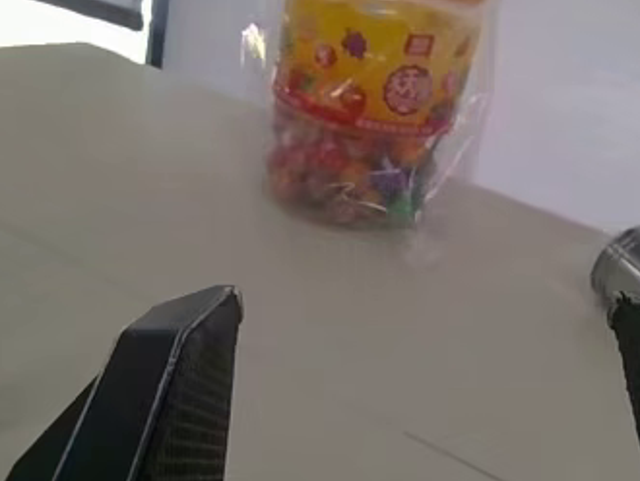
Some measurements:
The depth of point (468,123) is 625 mm.
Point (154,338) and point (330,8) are 489 mm apart.
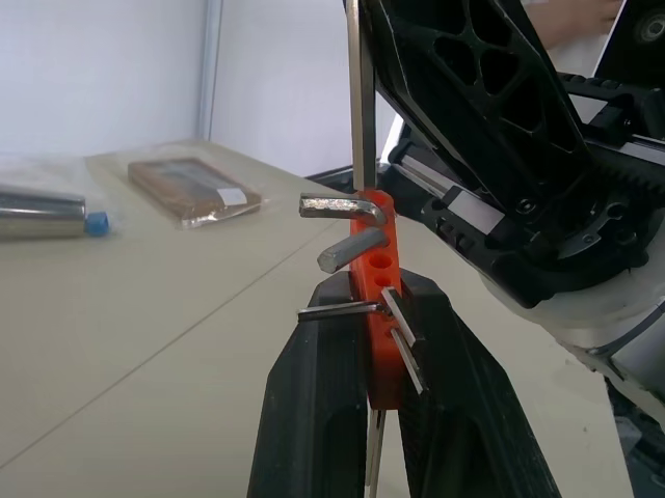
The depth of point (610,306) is 116 mm.
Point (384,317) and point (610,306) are 82 mm apart.
